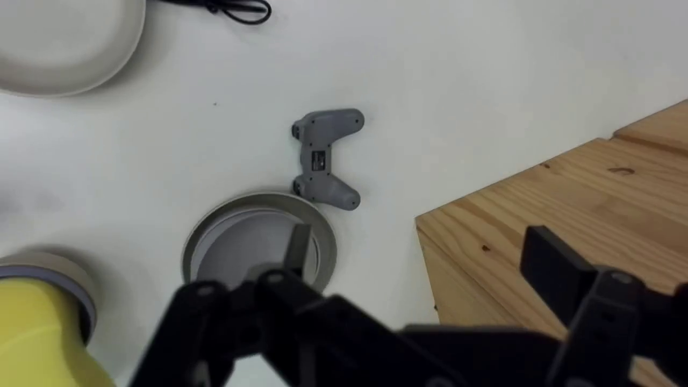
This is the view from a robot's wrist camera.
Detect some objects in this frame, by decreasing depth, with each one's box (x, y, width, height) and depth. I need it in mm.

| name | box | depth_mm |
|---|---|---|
| wooden board | [614, 100, 74, 55] | 654 |
| gray round bowl | [182, 192, 155, 99] | 547 |
| gray game controller | [292, 109, 72, 101] | 530 |
| wooden board | [416, 139, 272, 198] | 523 |
| gray round bowl | [0, 251, 97, 93] | 461 |
| white plate | [0, 0, 145, 97] | 428 |
| yellow plastic object | [0, 278, 114, 109] | 418 |

